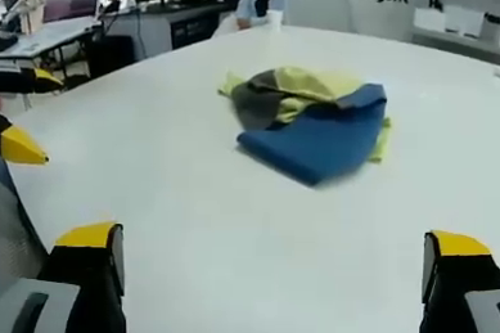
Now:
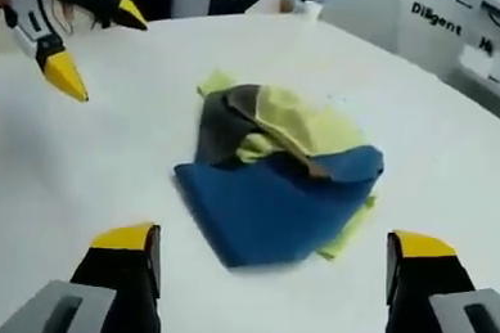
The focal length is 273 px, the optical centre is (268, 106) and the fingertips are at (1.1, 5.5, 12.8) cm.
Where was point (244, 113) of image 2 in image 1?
[272, 88]
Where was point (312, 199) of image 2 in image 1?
[348, 126]
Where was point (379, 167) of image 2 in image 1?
[384, 93]
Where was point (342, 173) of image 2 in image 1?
[361, 100]
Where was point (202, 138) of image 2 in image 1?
[244, 118]
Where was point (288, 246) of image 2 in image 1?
[347, 157]
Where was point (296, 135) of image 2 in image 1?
[316, 90]
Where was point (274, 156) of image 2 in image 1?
[307, 108]
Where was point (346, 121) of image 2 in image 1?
[347, 73]
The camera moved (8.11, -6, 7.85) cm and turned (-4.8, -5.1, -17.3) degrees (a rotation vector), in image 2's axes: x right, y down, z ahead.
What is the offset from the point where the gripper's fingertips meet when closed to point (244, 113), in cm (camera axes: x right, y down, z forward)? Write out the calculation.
In image 1: (272, 88)
Lens distortion: small
With the camera's turn undone = (272, 88) rotated by (4.8, 5.1, 17.3) degrees = (305, 71)
Parallax in x = 305 - 244 = 61 px
Pixels from centre = 305 - 268 = 37 px
Depth = (focal length × move right - pixels from centre × move ahead) / parallax = (273 × 8.11 - 37 × 7.85) / 61 = (2214.03 - 290.45) / 61 = 1923.58 / 61 = 31.5 cm
Right of the camera = (x - centre x) × depth / focal length = (244 - 268) × 31.5 / 273 = -2.8 cm
Down from the camera = (y - centre y) × depth / focal length = (113 - 106) × 31.5 / 273 = 0.8 cm
Offset = (right, down, depth) - fingertips = (-2.8, 0.8, 31.5) - (1.1, 5.5, 12.8) = (-3.9, -4.7, 18.7) cm
Between the fingers? no
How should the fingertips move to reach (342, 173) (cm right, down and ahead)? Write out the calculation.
In image 1: (361, 100)
Lens distortion: small
With the camera's turn undone = (361, 100) rotated by (4.8, 5.1, 17.3) degrees = (390, 110)
Parallax in y = 110 - 173 = -63 px
Pixels from centre = 110 - 106 = 4 px
Depth = (focal length × move down - pixels from centre × move ahead) / parallax = (273 × (-6) - 4 × 7.85) / (-63) = (-1638 - 31.4) / (-63) = -1669.4 / (-63) = 26.5 cm
Right of the camera ≈ 7.5 cm
Down from the camera ≈ 6.8 cm
Offset = (right, down, depth) - fingertips = (7.5, 6.8, 26.5) - (1.1, 5.5, 12.8) = (6.4, 1.3, 13.7) cm
Between the fingers? no
